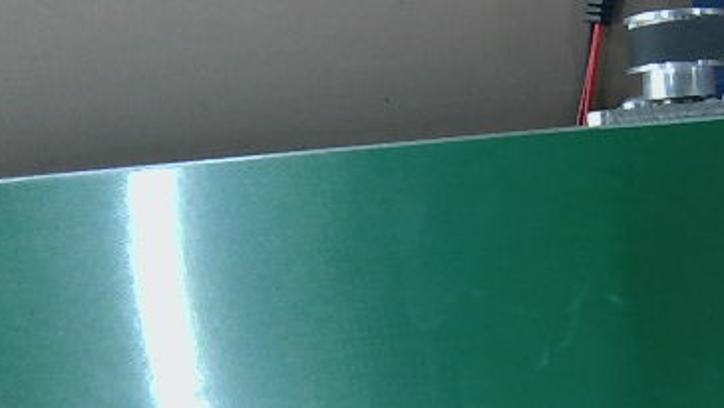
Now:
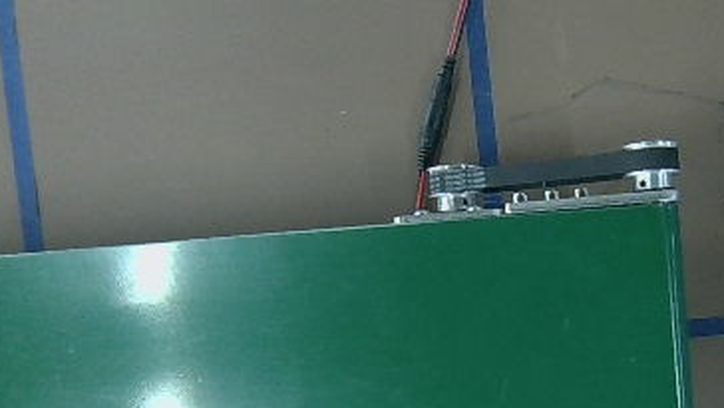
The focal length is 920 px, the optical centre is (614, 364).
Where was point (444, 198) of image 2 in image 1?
[658, 73]
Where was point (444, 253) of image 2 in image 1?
[688, 181]
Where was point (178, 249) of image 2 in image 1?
[180, 177]
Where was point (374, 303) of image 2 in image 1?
[556, 277]
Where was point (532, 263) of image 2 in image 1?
out of view
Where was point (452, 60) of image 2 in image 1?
out of view
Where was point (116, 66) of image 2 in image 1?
out of view
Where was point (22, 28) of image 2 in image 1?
out of view
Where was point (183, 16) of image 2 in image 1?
out of view
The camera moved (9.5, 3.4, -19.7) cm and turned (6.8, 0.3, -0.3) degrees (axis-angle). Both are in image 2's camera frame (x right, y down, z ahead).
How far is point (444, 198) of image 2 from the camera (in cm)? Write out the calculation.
Match in image 1: (658, 73)
Lens distortion: small
Without the rotation = (658, 73) rotated by (-6.8, -0.3, 0.3) degrees = (653, 190)
Shift in x = 653 - 444 = 209 px
Pixels from centre = 653 - 614 = 39 px
Depth = (focal length · move right - pixels from centre · move ahead) / shift = (920 · 9.5 - 39 · (-19.7)) / 209 = (8740 - (-768.3)) / 209 = 9508.3 / 209 = 45.5 cm
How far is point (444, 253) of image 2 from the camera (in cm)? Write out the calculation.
Match in image 1: (688, 181)
Lens distortion: small
Without the rotation = (688, 181) rotated by (-6.8, -0.3, 0.3) degrees = (683, 293)
Shift in x = 683 - 444 = 239 px
Pixels from centre = 683 - 614 = 69 px
Depth = (focal length · move right - pixels from centre · move ahead) / shift = (920 · 9.5 - 69 · (-19.7)) / 239 = (8740 - (-1359.3)) / 239 = 10099.3 / 239 = 42.3 cm
